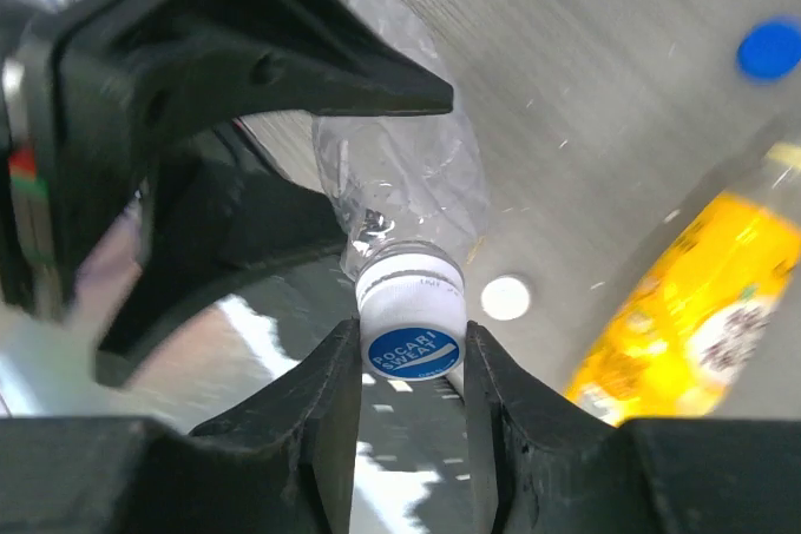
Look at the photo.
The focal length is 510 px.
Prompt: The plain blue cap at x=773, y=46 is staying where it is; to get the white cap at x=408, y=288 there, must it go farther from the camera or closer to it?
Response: Farther

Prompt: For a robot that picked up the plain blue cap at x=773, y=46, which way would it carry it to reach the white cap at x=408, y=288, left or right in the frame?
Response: Left

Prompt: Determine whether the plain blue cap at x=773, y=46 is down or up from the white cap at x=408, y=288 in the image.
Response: Up

